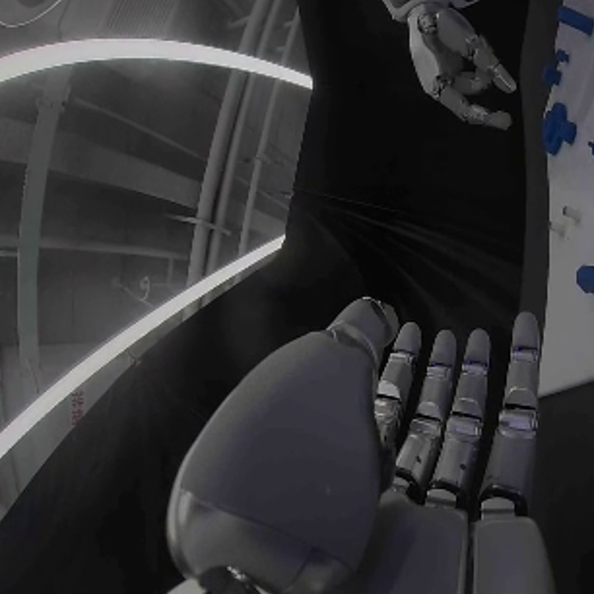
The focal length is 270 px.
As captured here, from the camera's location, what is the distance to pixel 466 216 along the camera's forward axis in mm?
1125

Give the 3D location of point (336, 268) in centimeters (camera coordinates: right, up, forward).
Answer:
(19.1, 11.0, 126.2)

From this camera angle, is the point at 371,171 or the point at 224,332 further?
the point at 371,171

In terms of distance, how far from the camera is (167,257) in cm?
265.3

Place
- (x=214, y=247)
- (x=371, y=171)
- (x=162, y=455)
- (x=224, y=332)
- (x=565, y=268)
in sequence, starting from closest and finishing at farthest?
(x=565, y=268), (x=162, y=455), (x=224, y=332), (x=371, y=171), (x=214, y=247)

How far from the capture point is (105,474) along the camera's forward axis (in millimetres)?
593

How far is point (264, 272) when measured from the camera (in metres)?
1.359

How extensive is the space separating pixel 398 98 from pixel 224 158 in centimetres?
218.1

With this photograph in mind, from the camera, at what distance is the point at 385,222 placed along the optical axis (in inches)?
53.80

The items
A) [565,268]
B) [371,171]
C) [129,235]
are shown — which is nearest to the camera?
[565,268]

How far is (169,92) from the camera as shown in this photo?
228.6 centimetres

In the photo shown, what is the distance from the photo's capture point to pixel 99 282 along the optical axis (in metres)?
2.007

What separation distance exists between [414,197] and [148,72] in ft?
8.192

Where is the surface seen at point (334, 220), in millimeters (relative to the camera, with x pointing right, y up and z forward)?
(217, 360, 1512)

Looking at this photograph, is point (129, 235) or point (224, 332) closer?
point (224, 332)

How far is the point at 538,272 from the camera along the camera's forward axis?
0.256m

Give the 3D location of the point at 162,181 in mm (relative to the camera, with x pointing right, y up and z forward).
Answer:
(-1324, 913, 2362)

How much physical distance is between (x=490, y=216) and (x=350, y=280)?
743 millimetres

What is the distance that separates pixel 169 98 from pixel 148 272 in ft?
4.693

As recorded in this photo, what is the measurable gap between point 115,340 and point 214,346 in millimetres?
866

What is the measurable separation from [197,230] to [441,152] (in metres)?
2.457

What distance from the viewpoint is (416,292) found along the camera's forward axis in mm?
1043

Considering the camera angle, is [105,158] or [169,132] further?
[169,132]
